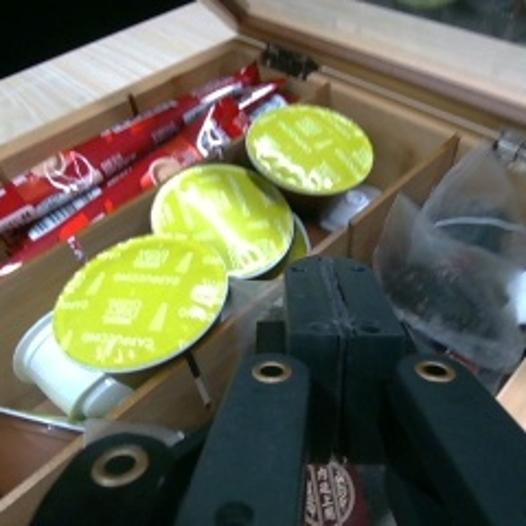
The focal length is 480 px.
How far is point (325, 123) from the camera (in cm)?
20.5
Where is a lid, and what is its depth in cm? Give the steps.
Location: (141, 301)
Opposite edges: (60, 343), (223, 261)
Span in pixels = √((223 - 60)² + (343 - 261)²) = 182 px
Real span ≈ 5.1 cm
Depth = focal length · real span / span in pixels = 480 · 5.1 / 182 = 13.5 cm
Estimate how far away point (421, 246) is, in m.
0.153
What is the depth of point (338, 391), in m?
0.081
